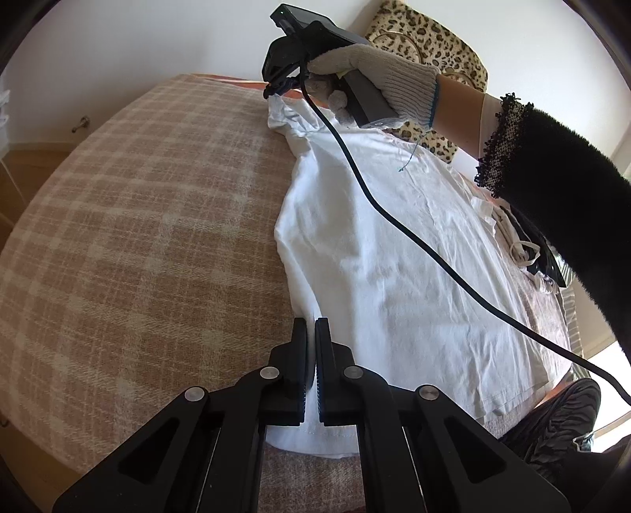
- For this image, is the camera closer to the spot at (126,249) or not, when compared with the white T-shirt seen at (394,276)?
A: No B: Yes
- B: Yes
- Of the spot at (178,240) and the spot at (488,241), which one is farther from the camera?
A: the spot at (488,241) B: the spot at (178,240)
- A: the spot at (488,241)
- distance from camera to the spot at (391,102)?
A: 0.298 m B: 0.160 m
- B: 0.160 m
